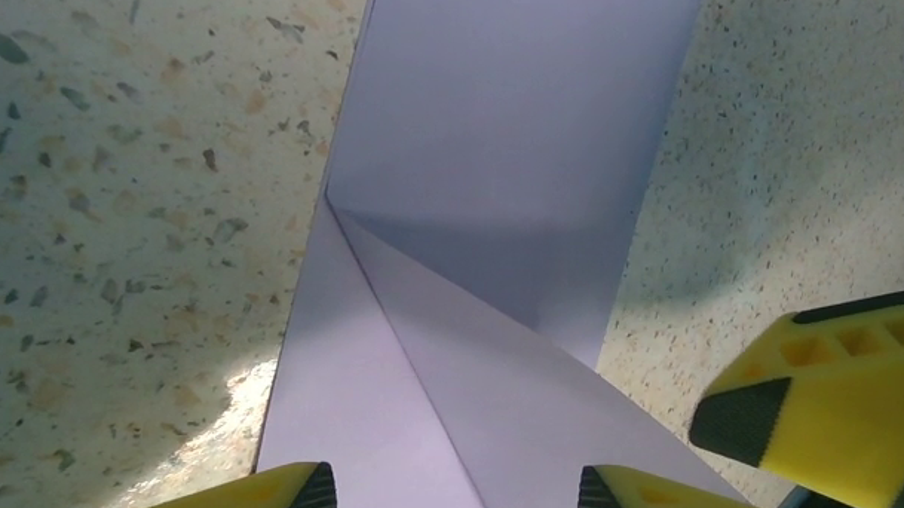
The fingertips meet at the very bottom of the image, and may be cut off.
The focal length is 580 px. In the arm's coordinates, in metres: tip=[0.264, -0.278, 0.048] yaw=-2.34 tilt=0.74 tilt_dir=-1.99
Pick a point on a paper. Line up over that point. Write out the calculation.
Paper: at (523, 49)
Spot straight below the gripper: (338, 410)
Offset right in the image ~ 0.050 m
Offset up in the image ~ 0.075 m
Image right, in the arm's axes = (cos(yaw), sin(yaw)) = (cos(-2.34), sin(-2.34)) = (-0.696, -0.718)
Image up, in the arm's axes = (-sin(yaw), cos(yaw)) = (0.718, -0.696)
Move = offset right * image right + offset up * image up = 0.050 * (-0.696, -0.718) + 0.075 * (0.718, -0.696) = (0.019, -0.088) m
Target = tip + move = (0.264, -0.278) + (0.019, -0.088) = (0.283, -0.366) m
Distance to move = sqrt(0.019**2 + (-0.088)**2) = 0.090 m
Lined up before the move (within 0.02 m)? 0.090 >= 0.02, so no
